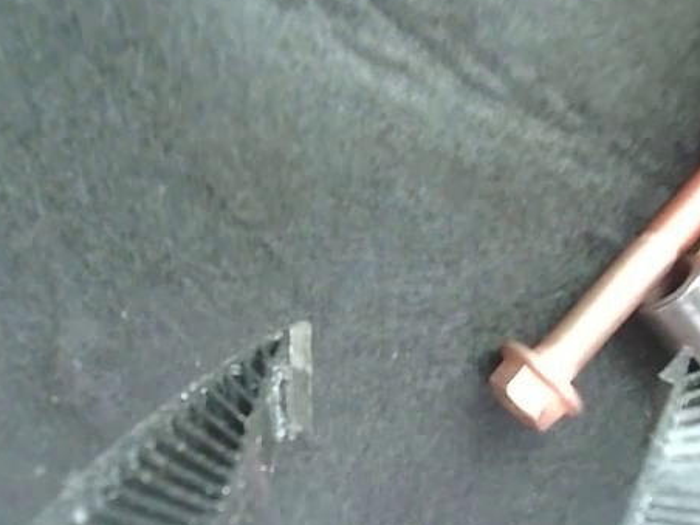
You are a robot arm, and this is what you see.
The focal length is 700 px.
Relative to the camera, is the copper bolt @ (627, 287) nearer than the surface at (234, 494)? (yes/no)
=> no
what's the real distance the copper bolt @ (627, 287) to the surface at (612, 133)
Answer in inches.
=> 1.3
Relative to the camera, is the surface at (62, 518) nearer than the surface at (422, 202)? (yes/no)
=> yes
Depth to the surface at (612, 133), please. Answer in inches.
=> 5.8
